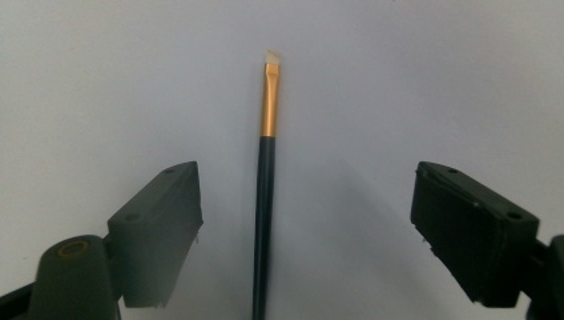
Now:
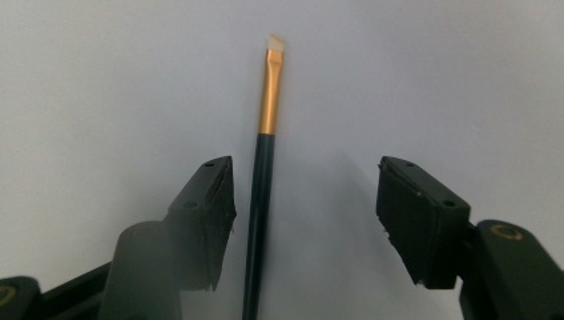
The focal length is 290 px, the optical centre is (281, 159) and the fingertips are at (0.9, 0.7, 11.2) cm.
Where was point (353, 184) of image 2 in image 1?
[359, 192]
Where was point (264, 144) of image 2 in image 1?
[265, 146]
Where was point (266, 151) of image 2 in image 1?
[268, 153]
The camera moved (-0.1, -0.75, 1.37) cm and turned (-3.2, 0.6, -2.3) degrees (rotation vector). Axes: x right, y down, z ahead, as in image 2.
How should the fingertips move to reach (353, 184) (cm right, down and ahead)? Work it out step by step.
In image 1: (359, 192)
Lens distortion: small
Without the rotation = (359, 192) rotated by (3.2, -0.6, 2.3) degrees = (354, 179)
Disparity in y = 179 - 184 = -5 px, too small to triangulate
Depth by eye ~ 12.6 cm
Right of the camera = (x - centre x) * depth / focal length = (353 - 281) * 12.6 / 290 = 3.1 cm
Down from the camera = (y - centre y) * depth / focal length = (184 - 159) * 12.6 / 290 = 1.1 cm
Offset = (right, down, depth) - fingertips = (3.1, 1.1, 12.6) - (0.9, 0.7, 11.2) = (2.2, 0.4, 1.4) cm
Between the fingers? maybe
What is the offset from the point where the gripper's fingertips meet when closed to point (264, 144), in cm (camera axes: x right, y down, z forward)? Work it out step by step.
In image 1: (265, 146)
Lens distortion: small
Without the rotation = (265, 146) rotated by (3.2, -0.6, 2.3) degrees = (263, 129)
Disparity in y = 129 - 144 = -15 px
Pixels from centre = 129 - 159 = -30 px
Depth = (focal length * move down - pixels from centre * move ahead) / disparity = (290 * (-0.75) - (-30) * 1.37) / (-15) = (-217.5 - (-41.1)) / (-15) = -176.4 / (-15) = 11.8 cm
Right of the camera = (x - centre x) * depth / focal length = (264 - 281) * 11.8 / 290 = -0.7 cm
Down from the camera = (y - centre y) * depth / focal length = (144 - 159) * 11.8 / 290 = -0.6 cm
Offset = (right, down, depth) - fingertips = (-0.7, -0.6, 11.8) - (0.9, 0.7, 11.2) = (-1.6, -1.3, 0.6) cm
Between the fingers? maybe
